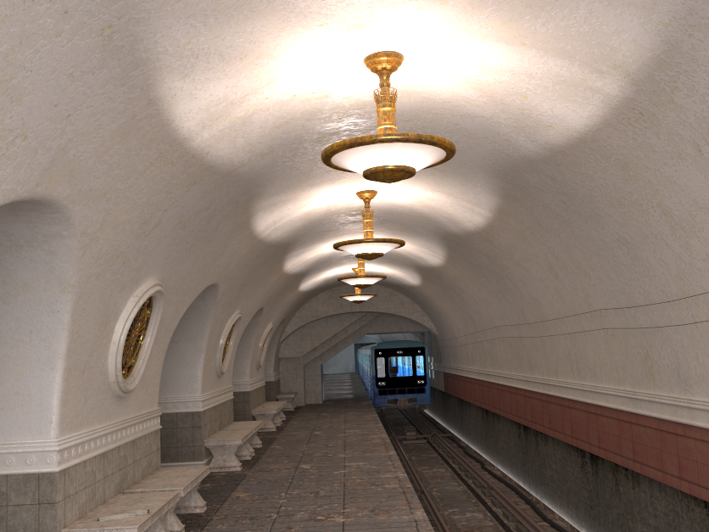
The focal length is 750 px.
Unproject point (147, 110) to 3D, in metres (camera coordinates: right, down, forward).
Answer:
(-1.36, -1.02, 4.96)

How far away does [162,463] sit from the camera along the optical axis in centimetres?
1186

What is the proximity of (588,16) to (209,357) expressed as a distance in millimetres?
9324

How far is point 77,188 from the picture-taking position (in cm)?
500

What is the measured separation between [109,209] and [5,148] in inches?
67.9

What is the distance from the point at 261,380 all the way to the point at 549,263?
39.9ft

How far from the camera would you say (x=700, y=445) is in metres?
6.91

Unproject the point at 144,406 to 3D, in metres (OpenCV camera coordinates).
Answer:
(-2.40, 1.60, 8.64)

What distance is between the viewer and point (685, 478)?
7.25m

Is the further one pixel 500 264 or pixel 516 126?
pixel 500 264

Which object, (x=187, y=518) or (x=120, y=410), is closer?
(x=120, y=410)

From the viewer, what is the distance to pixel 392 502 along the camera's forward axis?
8907 millimetres

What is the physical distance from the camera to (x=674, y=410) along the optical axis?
7406 millimetres

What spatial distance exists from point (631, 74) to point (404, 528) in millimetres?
4915

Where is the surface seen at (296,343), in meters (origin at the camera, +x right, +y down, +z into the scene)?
(-1.96, 2.61, 25.46)

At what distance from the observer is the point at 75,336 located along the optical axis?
6.18 metres

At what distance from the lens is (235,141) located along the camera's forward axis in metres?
6.55

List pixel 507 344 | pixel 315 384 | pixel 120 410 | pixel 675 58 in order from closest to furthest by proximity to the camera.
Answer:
pixel 675 58
pixel 120 410
pixel 507 344
pixel 315 384

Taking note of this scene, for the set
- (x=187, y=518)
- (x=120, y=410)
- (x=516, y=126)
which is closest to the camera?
(x=516, y=126)

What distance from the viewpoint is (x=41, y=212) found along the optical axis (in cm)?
506

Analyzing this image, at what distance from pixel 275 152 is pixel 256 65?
7.13 ft

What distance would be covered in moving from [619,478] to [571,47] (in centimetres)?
625

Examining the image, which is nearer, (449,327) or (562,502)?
(562,502)
